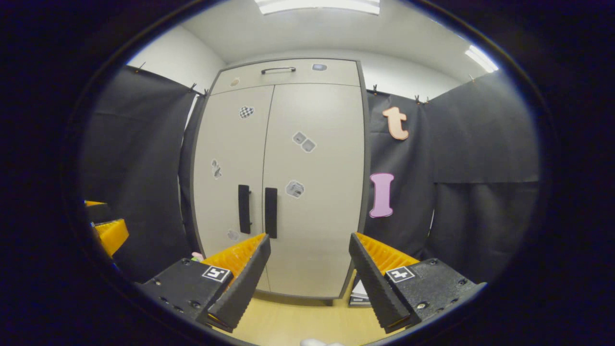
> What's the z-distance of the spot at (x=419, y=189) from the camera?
~32.8 in
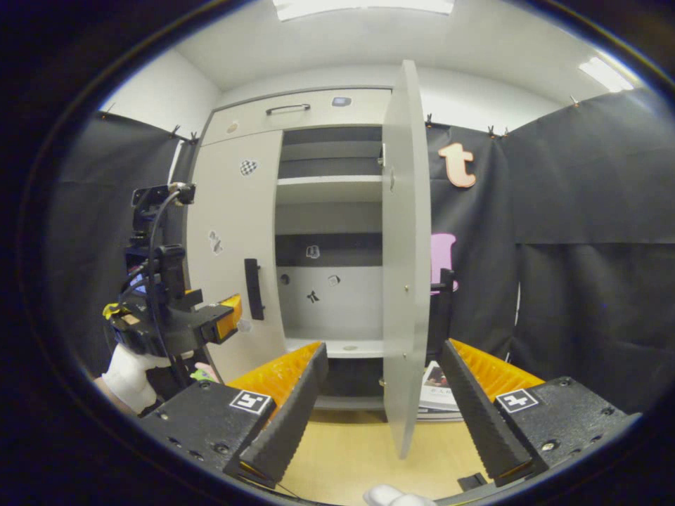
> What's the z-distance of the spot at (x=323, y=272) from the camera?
~30.8 in
